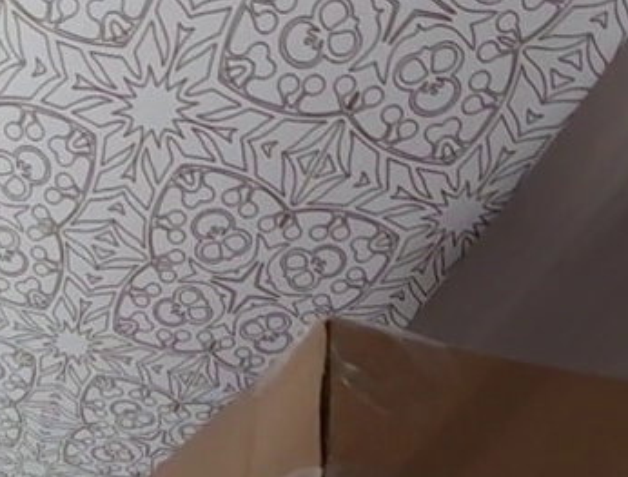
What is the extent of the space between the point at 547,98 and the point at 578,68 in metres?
0.027

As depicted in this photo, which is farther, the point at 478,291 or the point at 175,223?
the point at 175,223

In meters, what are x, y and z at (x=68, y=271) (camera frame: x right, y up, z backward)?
(-0.177, -0.026, -0.529)

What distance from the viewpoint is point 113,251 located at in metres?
0.514

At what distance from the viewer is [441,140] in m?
0.449

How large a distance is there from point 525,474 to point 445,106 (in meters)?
0.266

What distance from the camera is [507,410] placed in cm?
22.2

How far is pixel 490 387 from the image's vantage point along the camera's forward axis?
22.4 centimetres

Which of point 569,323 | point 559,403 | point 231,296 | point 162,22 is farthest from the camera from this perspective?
point 231,296

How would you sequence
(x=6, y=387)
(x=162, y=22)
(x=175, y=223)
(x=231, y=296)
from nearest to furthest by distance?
(x=162, y=22) < (x=175, y=223) < (x=231, y=296) < (x=6, y=387)

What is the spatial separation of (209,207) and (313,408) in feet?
0.982

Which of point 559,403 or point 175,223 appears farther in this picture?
point 175,223

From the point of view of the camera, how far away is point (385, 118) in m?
0.439

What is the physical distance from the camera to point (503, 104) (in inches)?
16.98

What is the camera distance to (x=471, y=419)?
0.216m

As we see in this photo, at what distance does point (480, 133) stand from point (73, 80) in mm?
242

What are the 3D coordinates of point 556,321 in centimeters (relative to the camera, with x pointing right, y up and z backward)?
(12.3, -4.4, -37.4)

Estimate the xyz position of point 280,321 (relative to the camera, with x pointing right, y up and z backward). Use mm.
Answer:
(-25, -62, -565)

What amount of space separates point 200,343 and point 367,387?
0.394 m

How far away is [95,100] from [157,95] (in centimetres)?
3.8

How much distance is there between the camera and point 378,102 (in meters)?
0.432

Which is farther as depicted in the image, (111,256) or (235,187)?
(111,256)

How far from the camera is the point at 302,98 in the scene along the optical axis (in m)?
0.430
